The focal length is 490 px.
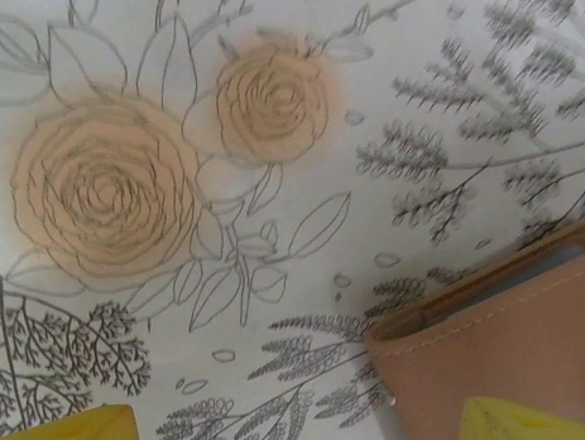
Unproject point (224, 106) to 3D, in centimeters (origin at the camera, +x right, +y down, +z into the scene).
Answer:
(-1.5, -2.5, 11.2)

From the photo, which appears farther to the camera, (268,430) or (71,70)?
(268,430)

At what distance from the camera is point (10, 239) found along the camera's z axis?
103 millimetres

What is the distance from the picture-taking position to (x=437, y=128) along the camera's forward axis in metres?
0.13

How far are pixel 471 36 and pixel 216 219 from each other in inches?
3.14

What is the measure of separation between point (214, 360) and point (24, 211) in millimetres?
54

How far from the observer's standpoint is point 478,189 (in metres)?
0.13

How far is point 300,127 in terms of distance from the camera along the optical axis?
0.386 ft

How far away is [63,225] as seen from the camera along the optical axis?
0.346 feet

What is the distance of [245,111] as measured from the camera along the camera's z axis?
4.48 inches

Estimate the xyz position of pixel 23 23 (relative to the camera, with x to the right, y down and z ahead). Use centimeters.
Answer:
(-5.4, -3.9, 9.9)

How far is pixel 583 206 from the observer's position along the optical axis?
0.472ft

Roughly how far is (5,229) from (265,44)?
69mm

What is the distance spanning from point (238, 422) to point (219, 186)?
0.195ft

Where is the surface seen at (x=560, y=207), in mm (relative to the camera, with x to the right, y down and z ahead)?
(77, -3, 142)

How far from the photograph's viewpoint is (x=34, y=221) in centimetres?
10.4

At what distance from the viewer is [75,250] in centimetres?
10.7

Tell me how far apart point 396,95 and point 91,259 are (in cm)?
8.2

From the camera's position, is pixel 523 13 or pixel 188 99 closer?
pixel 188 99

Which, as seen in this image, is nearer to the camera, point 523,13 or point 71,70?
point 71,70
